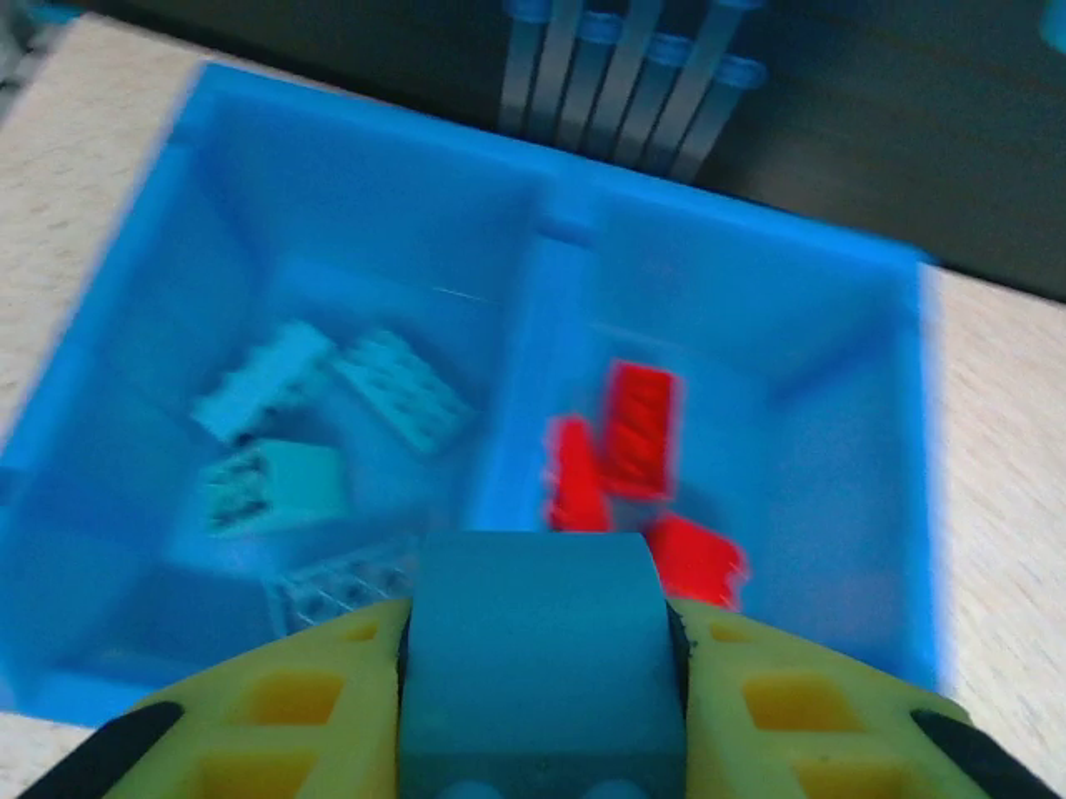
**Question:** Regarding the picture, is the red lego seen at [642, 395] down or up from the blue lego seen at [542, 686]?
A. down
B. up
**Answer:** B

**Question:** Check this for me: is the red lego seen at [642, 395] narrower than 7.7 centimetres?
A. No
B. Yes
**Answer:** B

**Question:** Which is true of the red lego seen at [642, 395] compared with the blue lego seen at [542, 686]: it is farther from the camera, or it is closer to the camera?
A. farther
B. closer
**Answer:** A

